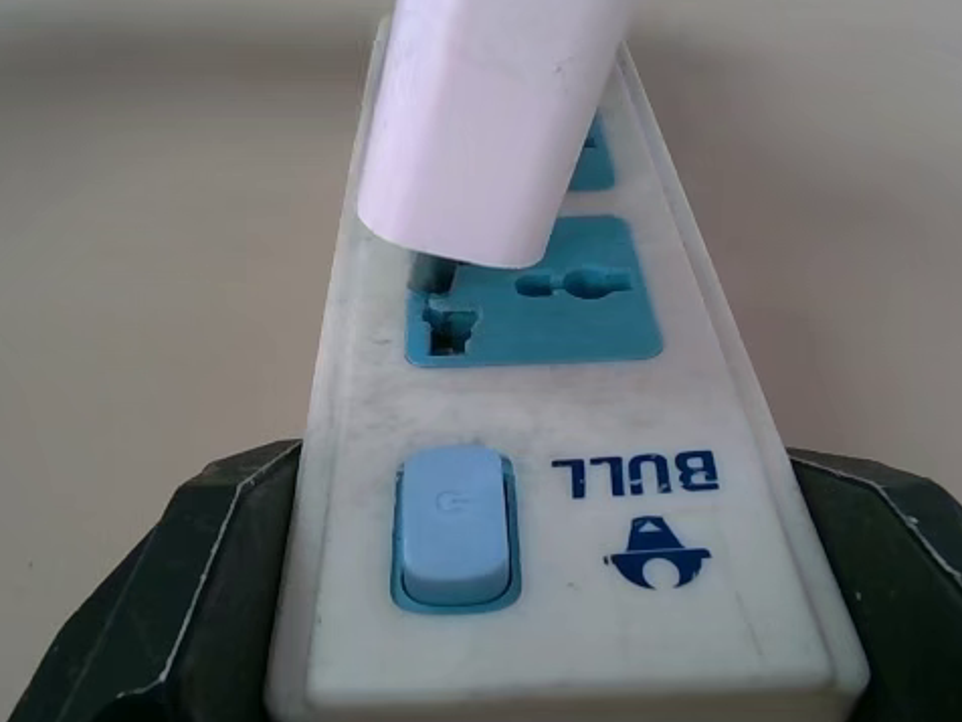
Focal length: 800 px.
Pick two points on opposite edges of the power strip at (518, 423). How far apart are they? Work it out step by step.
Actual size ≈ 5.4 cm
Edge pixels: (311, 397), (784, 457)
Size in the image = √((784 − 311)² + (457 − 397)²) = 477 px
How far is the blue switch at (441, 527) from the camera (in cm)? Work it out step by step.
Actual size ≈ 1.1 cm
Edge pixels: (397, 527), (510, 527)
Size in the image = 510 − 397 = 113 px
Distance from the camera = focal length × actual size ÷ size in the image = 800 × 1.1 ÷ 113 = 7.8 cm
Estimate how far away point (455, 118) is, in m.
0.088
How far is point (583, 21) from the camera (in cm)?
8.3
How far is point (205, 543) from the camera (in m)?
0.067
